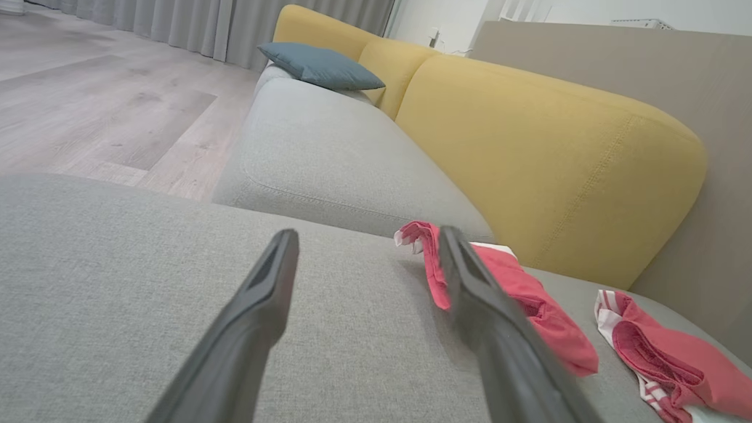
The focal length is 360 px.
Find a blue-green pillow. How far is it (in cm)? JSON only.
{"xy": [318, 66], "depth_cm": 160.7}
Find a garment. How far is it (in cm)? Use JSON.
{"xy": [560, 333], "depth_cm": 29.7}
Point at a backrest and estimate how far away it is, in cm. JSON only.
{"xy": [577, 166], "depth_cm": 66.2}
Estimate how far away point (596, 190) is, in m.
0.647
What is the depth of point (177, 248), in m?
0.316
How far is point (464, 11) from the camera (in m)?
1.942
